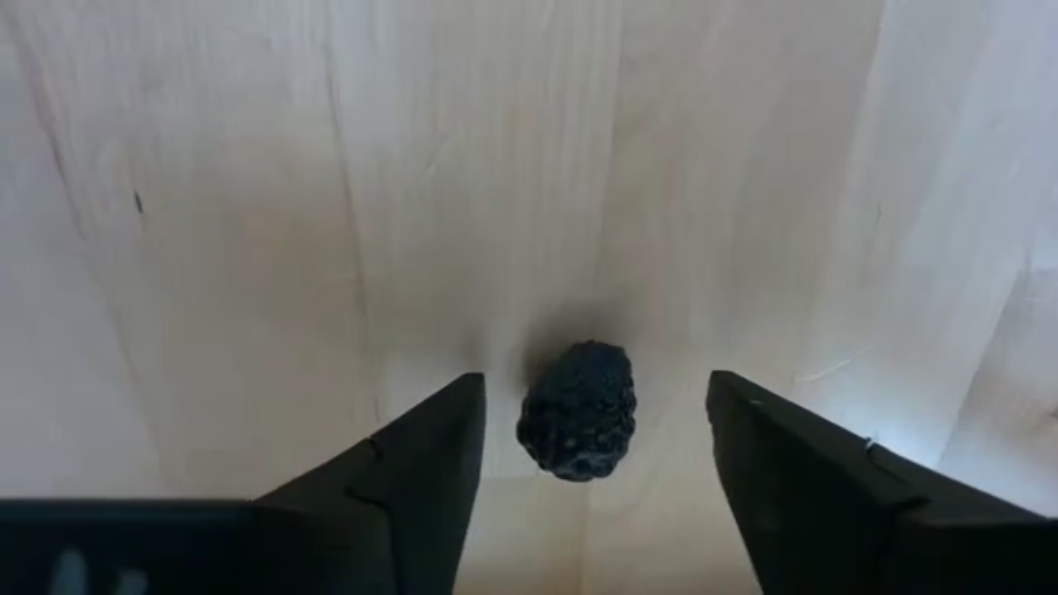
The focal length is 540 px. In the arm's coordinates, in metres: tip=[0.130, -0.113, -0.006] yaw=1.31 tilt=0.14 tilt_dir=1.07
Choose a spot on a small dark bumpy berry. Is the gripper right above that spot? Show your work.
Small dark bumpy berry: pixel (577, 412)
Where the gripper would land: (583, 395)
Offset right in the picture ≈ -0.004 m
Offset up in the picture ≈ 0.003 m
Picture right, in the arm's axes = (cos(yaw), sin(yaw)) = (cos(1.31), sin(1.31)) = (0.258, 0.966)
Picture up, in the arm's axes = (-sin(yaw), cos(yaw)) = (-0.966, 0.258)
Move = offset right × picture right + offset up × picture up = -0.004 × (0.258, 0.966) + 0.003 × (-0.966, 0.258) = (-0.004, -0.003) m
New position = tip + move = (0.130, -0.113) + (-0.004, -0.003) = (0.126, -0.116) m
Length of the move = √((-0.004)² + (-0.003)²) = 0.005 m
Lined up (within 0.02 m)? 0.005 < 0.02, so yes
